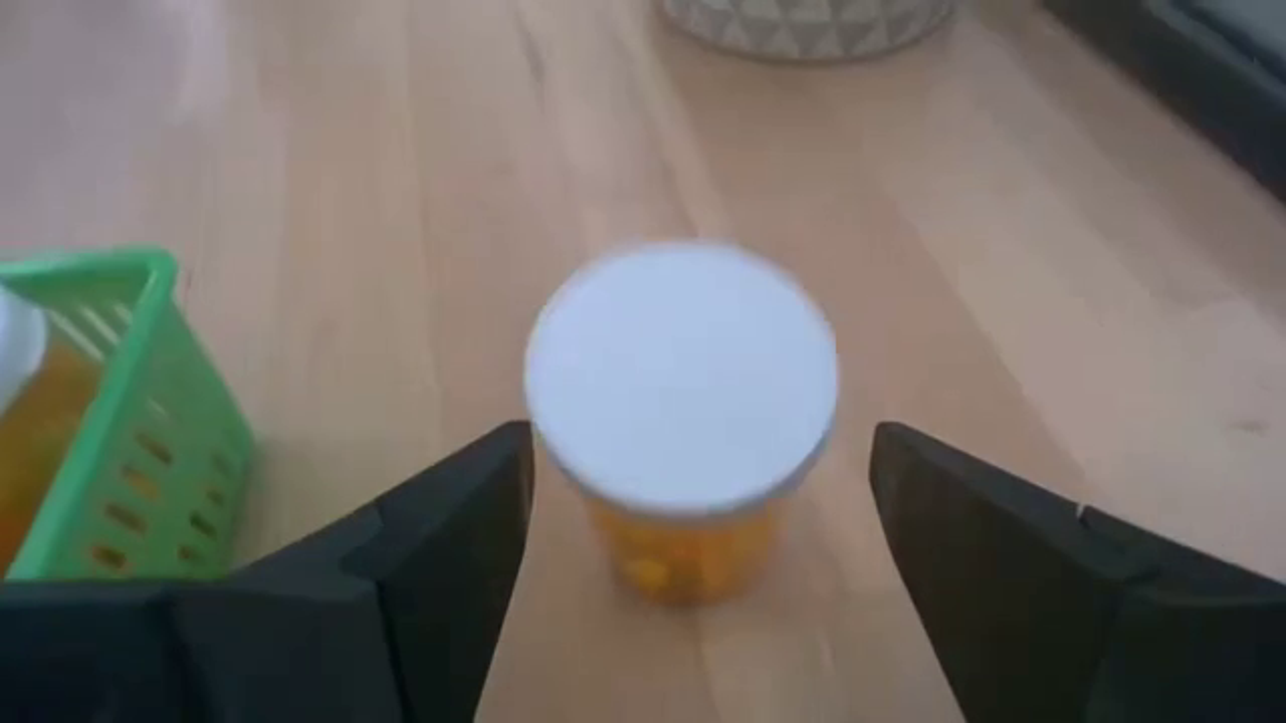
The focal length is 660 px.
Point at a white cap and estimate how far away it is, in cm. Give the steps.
Position in the image: (686, 364)
Opposite edges: (525, 379), (836, 379)
Size in pixels = 836 - 525 = 311 px
Real size ≈ 4.3 cm
Depth = focal length * real size / size in pixels = 660 * 4.3 / 311 = 9.1 cm
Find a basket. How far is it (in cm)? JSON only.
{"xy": [135, 519], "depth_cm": 11.5}
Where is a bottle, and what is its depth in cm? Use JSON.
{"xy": [47, 368], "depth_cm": 11.2}
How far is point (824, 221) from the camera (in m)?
0.193
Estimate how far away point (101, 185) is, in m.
0.232
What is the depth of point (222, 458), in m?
0.146
